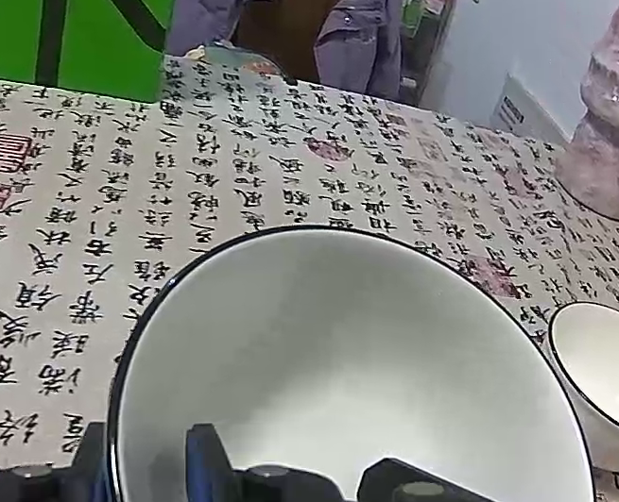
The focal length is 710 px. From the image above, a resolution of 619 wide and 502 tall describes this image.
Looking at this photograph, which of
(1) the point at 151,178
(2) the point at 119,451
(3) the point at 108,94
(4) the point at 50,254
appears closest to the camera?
(2) the point at 119,451

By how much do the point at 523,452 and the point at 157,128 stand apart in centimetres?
49.2

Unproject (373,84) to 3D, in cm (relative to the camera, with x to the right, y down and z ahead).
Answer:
(13.6, -33.1, 139.4)

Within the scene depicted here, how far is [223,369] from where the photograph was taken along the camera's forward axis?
0.545 ft

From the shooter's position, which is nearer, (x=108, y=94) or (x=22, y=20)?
(x=22, y=20)

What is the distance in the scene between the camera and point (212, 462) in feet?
0.391

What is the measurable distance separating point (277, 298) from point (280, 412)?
31 millimetres

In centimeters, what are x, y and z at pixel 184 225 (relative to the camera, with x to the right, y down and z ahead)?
(-8.8, -1.8, 49.3)

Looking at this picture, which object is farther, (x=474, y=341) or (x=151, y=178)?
(x=151, y=178)

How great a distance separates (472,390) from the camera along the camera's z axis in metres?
0.184

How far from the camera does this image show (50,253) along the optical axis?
427 millimetres

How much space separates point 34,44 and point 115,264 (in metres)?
0.283

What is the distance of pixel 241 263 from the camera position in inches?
6.43

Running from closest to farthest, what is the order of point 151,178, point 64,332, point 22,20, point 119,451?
1. point 119,451
2. point 64,332
3. point 151,178
4. point 22,20

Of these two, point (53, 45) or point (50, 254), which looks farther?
point (53, 45)

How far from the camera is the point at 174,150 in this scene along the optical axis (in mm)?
577

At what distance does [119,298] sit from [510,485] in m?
0.295

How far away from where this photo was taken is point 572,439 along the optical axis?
0.167 meters

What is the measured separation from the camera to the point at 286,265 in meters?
0.173

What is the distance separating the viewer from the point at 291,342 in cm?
18.0

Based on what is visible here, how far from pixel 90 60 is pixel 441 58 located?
1.764 m

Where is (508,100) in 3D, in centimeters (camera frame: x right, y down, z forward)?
(51.8, -37.6, 172.7)

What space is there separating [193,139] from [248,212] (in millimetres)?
112
